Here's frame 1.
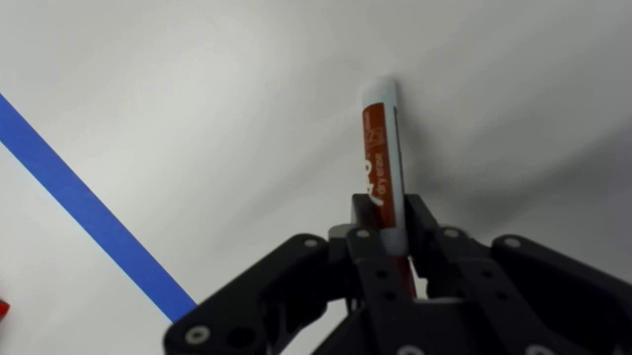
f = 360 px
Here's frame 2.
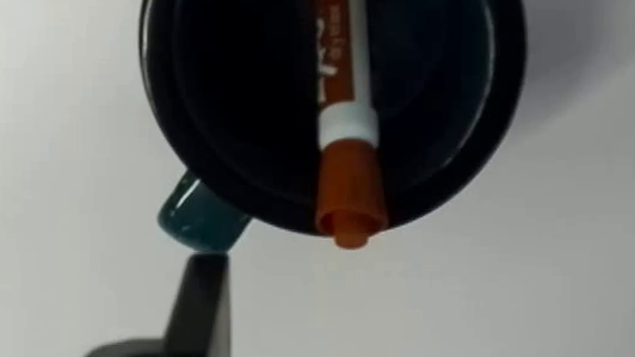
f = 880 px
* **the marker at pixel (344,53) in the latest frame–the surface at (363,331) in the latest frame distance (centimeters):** 14.9
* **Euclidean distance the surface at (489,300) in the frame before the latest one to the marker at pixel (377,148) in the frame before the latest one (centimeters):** 9.4
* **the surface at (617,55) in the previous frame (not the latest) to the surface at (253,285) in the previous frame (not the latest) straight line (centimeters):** 21.4
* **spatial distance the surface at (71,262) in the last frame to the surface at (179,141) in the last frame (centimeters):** 13.8
